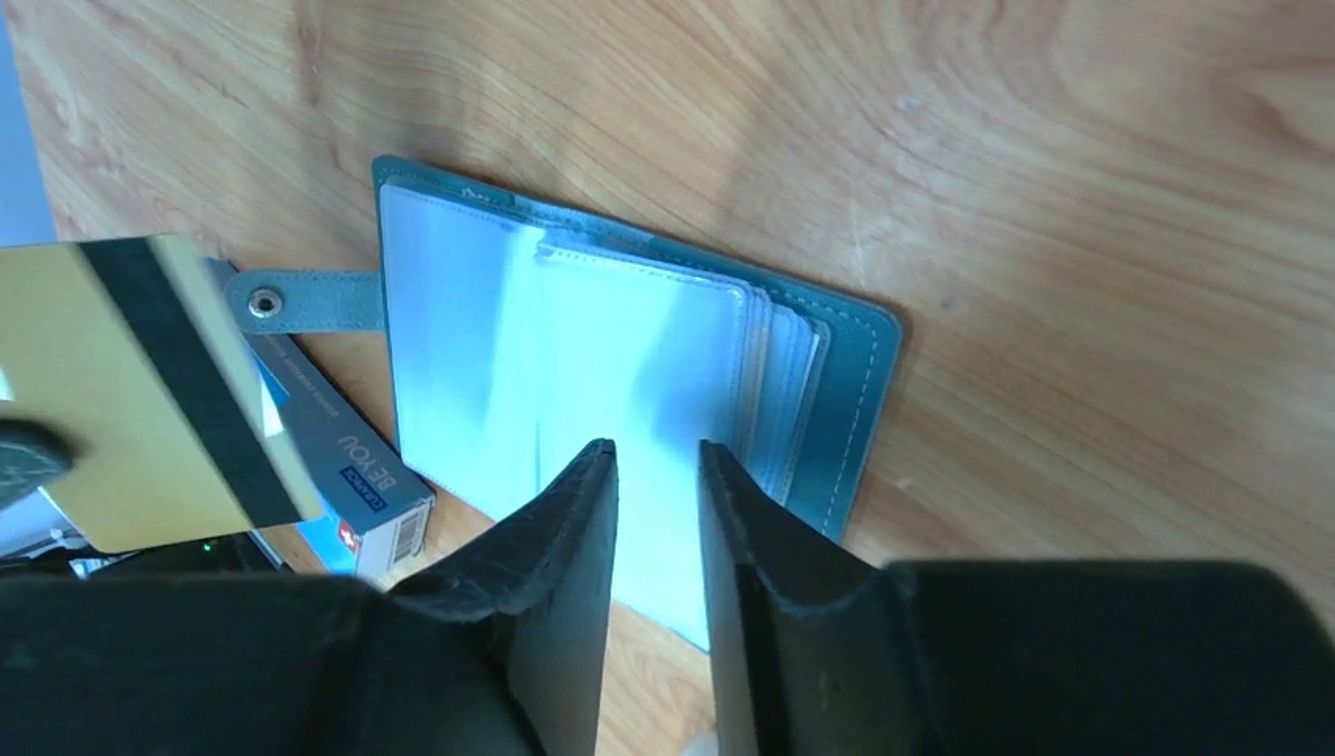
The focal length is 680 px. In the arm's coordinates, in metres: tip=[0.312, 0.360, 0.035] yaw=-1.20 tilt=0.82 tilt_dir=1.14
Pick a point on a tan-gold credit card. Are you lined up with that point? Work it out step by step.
Tan-gold credit card: pixel (126, 366)
Going straight down, the gripper lands at: (667, 437)
Offset right in the picture ≈ -0.079 m
Offset up in the picture ≈ 0.024 m
Picture right, in the arm's axes = (cos(yaw), sin(yaw)) = (cos(-1.20), sin(-1.20)) = (0.362, -0.932)
Picture up, in the arm's axes = (-sin(yaw), cos(yaw)) = (0.932, 0.362)
Move = offset right * picture right + offset up * picture up = -0.079 * (0.362, -0.932) + 0.024 * (0.932, 0.362) = (-0.006, 0.082) m
Goal = tip + move = (0.312, 0.360) + (-0.006, 0.082) = (0.306, 0.442) m
Length of the move = sqrt((-0.006)^2 + 0.082^2) = 0.082 m
Lined up (within 0.02 m)? 0.082 >= 0.02, so no
